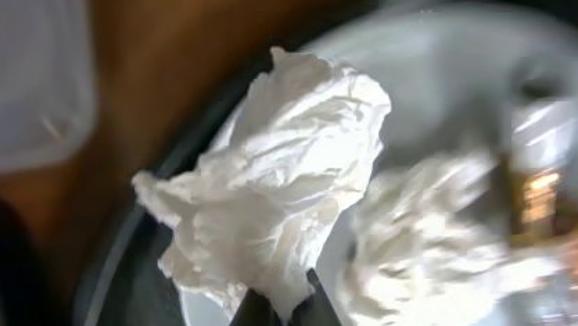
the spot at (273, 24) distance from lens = 17 cm
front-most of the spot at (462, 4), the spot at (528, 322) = The spot at (462, 4)
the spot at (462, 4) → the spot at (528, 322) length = 14 cm
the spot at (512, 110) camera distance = 17 cm
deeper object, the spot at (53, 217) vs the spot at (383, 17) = The spot at (53, 217)
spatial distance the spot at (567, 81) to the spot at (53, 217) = 21 cm
